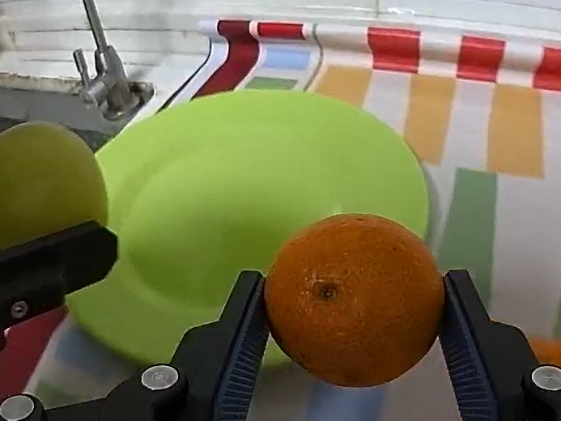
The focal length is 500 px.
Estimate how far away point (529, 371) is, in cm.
7.3
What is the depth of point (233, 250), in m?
0.27
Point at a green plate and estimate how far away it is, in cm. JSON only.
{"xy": [213, 181], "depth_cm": 30.9}
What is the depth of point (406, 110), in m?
0.37
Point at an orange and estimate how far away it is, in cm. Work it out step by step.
Position in the image: (352, 287)
Opposite edges: (265, 300), (444, 300)
Apparent size = 444 - 265 = 179 px
Real size ≈ 3.9 cm
Distance from the camera = focal length * real size / apparent size = 500 * 3.9 / 179 = 10.9 cm
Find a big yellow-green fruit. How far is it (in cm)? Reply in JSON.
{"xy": [32, 181], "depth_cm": 12.2}
